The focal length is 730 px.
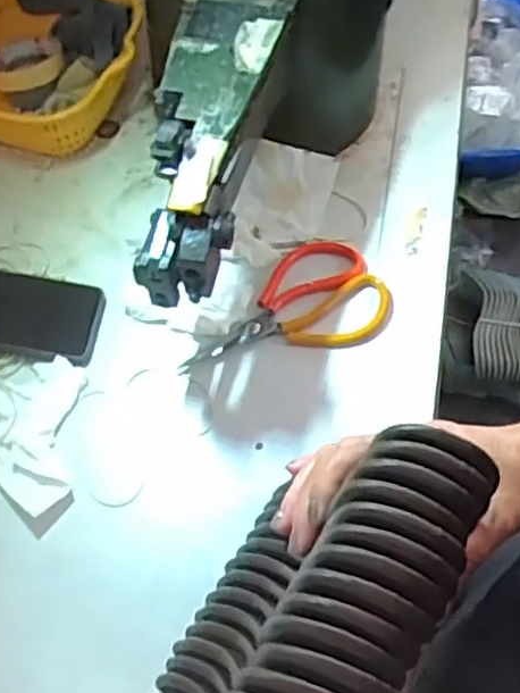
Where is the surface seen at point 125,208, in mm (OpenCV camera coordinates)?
(-130, -132, 717)

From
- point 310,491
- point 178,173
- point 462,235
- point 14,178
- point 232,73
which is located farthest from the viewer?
point 462,235

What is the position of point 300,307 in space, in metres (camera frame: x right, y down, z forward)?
(0.035, -0.034, 0.647)

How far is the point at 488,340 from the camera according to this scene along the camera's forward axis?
1351 mm

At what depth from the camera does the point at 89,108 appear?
69.4cm

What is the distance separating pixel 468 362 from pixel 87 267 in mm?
948

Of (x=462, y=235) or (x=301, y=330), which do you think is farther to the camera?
(x=462, y=235)

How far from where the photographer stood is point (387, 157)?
74.0 cm

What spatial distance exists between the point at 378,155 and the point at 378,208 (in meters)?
0.069

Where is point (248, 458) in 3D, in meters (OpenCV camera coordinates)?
(-0.010, 0.091, 0.587)

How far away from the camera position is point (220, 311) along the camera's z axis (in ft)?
2.113

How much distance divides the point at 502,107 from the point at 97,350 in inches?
45.55

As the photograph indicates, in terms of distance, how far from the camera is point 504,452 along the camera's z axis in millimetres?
360

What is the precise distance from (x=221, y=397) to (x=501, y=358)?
0.870 m

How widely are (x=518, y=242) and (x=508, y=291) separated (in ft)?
0.899

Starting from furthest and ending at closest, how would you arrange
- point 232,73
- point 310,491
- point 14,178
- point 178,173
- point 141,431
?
point 14,178 → point 141,431 → point 232,73 → point 178,173 → point 310,491

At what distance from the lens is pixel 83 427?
1.966 feet

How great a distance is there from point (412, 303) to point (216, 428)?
20.7 cm

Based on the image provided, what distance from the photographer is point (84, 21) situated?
0.802 metres

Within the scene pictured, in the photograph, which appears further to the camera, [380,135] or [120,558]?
[380,135]

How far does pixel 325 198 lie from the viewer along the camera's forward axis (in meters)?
0.712

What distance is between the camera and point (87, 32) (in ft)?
2.642

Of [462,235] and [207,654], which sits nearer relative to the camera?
[207,654]
